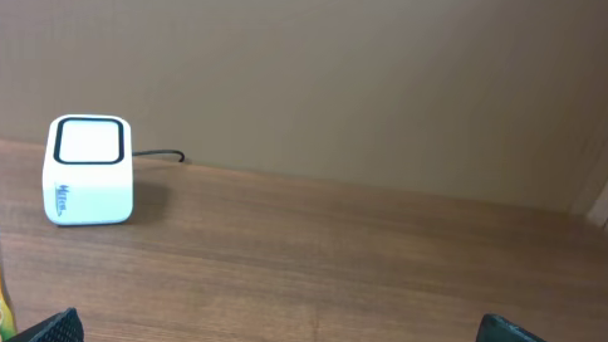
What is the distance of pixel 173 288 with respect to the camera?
0.368 metres

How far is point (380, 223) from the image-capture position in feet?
1.826

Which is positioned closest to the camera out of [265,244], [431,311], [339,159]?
[431,311]

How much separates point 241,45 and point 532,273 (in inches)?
18.68

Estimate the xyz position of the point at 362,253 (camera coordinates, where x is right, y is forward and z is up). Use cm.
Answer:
(6.8, 47.9, -9.6)

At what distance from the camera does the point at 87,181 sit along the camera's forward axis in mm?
418

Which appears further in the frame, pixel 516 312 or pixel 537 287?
pixel 537 287

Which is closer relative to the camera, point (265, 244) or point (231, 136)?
point (265, 244)

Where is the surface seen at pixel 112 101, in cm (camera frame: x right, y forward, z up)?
(-28.3, 58.5, 10.3)

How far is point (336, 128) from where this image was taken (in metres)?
0.623

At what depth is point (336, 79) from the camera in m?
0.593

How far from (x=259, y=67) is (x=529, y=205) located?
1.632 ft

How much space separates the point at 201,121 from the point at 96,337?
1.204ft

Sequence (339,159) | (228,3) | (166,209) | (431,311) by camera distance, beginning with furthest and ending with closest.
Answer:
(339,159) → (228,3) → (166,209) → (431,311)

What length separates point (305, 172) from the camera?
650 mm

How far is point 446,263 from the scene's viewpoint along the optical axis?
1.614 ft

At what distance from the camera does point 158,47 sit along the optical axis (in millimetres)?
559

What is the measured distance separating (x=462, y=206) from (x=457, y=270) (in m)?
0.195

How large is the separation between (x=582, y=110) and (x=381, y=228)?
1.204ft

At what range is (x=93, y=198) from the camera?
422mm

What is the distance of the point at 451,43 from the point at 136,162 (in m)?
0.485

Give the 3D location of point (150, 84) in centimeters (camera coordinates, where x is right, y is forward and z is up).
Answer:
(-22.3, 57.9, 12.4)

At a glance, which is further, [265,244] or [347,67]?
[347,67]
